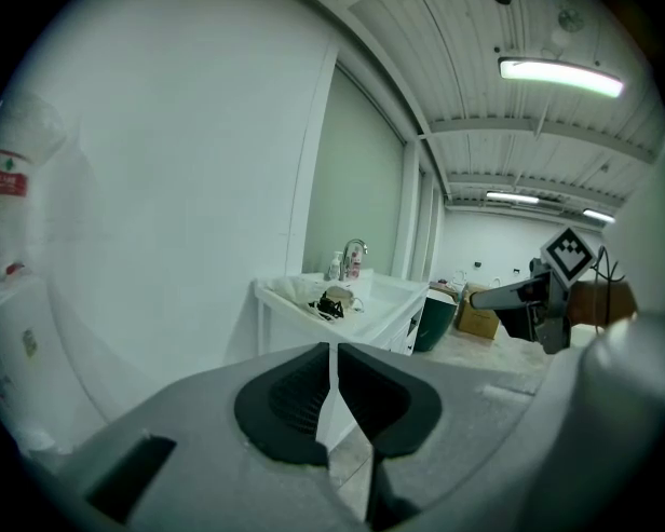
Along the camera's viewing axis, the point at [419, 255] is 270 cm out.
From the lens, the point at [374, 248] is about 159 cm away.
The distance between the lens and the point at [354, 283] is 100 cm.
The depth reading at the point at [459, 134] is 151 cm.
